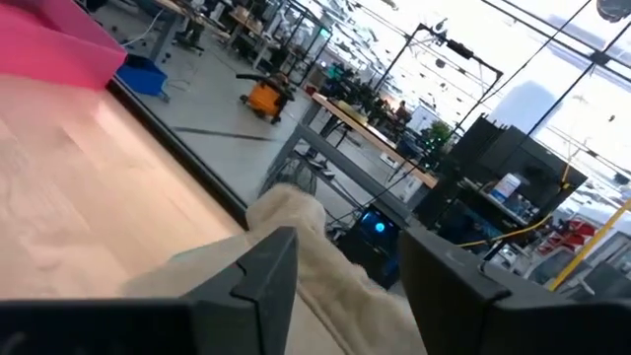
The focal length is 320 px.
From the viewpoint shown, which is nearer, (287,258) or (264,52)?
(287,258)

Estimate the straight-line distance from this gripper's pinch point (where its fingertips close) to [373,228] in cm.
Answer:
223.4

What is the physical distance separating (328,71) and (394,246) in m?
2.751

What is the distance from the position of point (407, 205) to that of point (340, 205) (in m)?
0.567

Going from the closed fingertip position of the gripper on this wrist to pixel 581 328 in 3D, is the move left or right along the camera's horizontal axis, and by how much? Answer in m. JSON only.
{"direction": "right", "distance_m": 0.024}

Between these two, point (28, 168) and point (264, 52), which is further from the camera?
point (264, 52)

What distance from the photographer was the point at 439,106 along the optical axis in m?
3.339

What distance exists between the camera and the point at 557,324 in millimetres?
45

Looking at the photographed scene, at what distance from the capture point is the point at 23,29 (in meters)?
0.348

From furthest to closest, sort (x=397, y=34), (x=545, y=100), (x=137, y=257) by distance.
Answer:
(x=397, y=34)
(x=545, y=100)
(x=137, y=257)

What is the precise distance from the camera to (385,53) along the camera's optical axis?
12.889 ft

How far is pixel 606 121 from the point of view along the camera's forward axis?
331.1cm

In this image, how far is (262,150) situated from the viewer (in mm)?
3255

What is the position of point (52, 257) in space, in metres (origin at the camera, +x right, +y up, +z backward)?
(-0.190, -0.056, -0.227)

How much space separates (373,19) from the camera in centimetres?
393.8

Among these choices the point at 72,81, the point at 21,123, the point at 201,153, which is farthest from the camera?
the point at 201,153

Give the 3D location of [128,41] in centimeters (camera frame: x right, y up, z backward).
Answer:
(-175.2, 128.0, -293.9)

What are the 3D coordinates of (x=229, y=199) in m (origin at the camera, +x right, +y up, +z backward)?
(-0.113, -0.025, -0.411)

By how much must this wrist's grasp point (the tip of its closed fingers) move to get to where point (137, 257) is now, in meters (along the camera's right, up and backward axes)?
(-0.164, -0.048, -0.162)

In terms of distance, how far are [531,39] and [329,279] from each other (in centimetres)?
406.1

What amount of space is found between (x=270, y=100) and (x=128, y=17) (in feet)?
5.747

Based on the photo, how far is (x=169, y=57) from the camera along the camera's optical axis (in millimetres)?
3789

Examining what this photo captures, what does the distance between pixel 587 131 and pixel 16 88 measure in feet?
14.539

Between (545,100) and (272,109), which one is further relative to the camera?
(272,109)

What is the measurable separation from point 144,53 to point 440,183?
3.047 m

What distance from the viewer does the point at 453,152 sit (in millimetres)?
2656

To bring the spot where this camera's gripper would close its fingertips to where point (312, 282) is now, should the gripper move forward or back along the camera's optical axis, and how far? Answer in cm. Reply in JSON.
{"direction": "forward", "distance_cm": 13.6}
